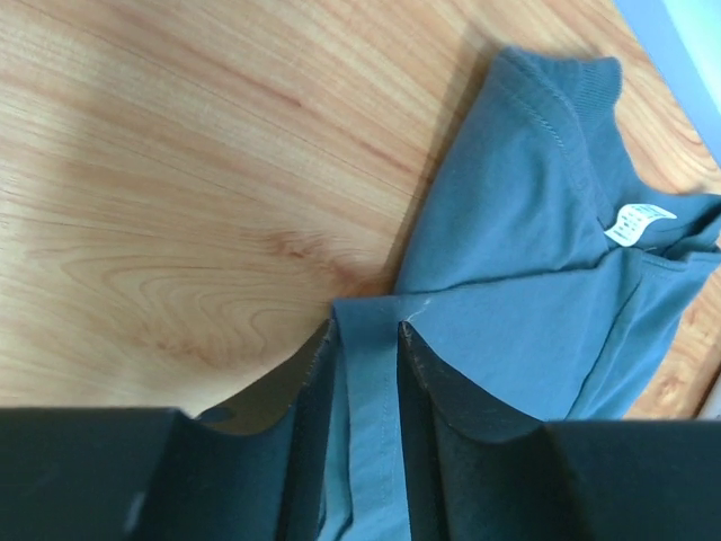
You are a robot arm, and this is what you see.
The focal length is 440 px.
### Distance between point (500, 151) and point (195, 45) please
In cm, please. A rough figure will do.
9

### Where along the depth axis is point (199, 52), counting from the camera? In cm, please. A rough figure will do.
10

### Let me know the depth of point (15, 215). In cm, please. A rough figure will do.
9

